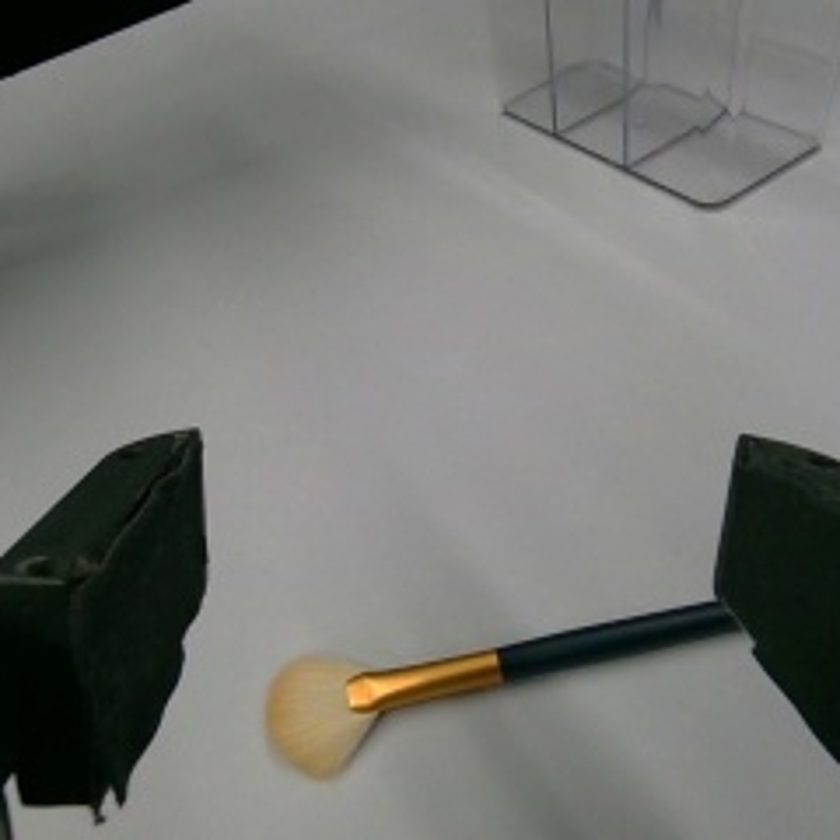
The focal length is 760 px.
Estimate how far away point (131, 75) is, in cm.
48.6
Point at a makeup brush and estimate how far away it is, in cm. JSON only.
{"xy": [334, 694], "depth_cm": 17.7}
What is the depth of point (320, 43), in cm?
45.0
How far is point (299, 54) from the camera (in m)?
0.447
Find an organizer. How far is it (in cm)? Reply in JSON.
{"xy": [680, 85], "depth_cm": 24.6}
